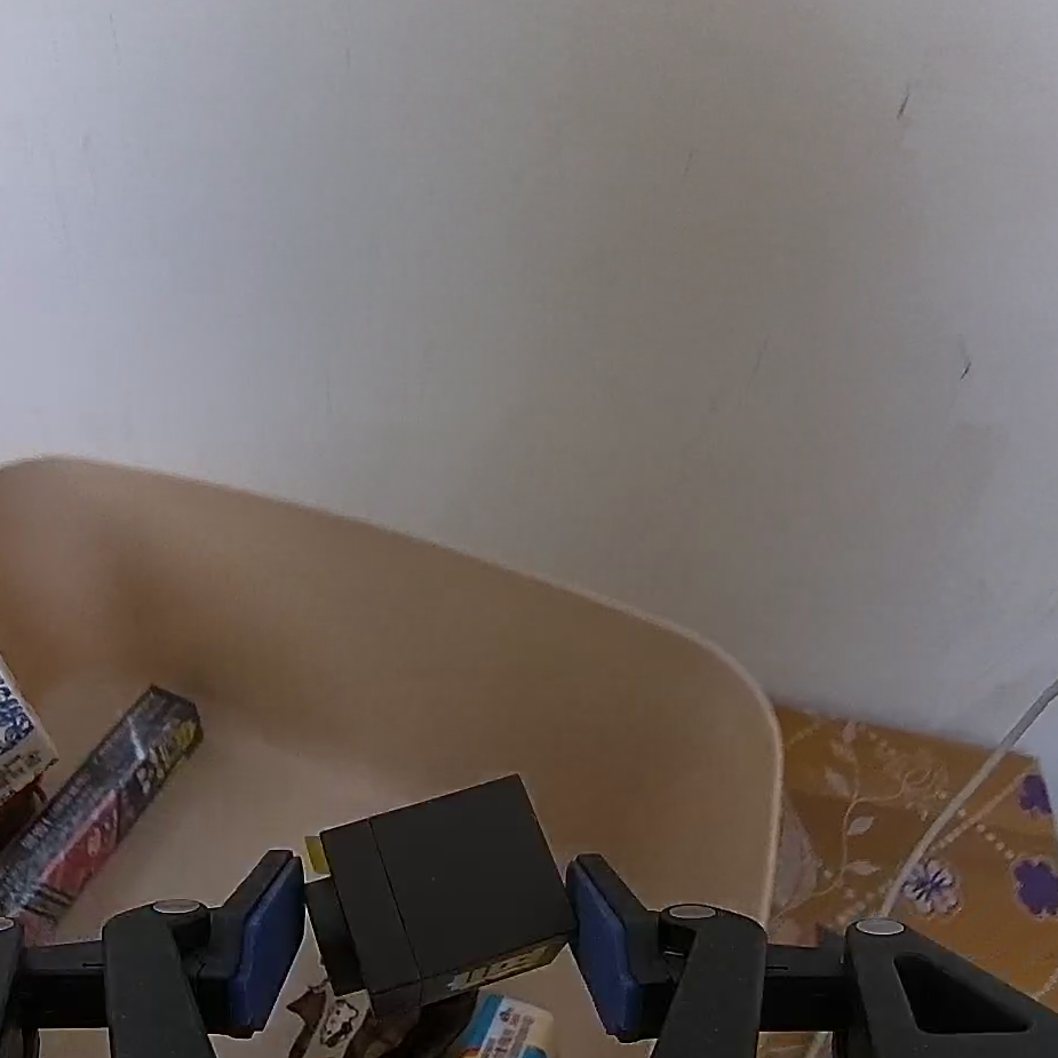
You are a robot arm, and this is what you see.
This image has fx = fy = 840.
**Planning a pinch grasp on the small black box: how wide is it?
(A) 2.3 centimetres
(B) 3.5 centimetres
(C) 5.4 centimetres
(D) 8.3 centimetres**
B

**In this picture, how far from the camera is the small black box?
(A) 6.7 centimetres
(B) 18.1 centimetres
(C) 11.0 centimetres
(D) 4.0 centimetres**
C

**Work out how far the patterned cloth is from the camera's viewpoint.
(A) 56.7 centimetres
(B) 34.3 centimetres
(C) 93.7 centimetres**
B

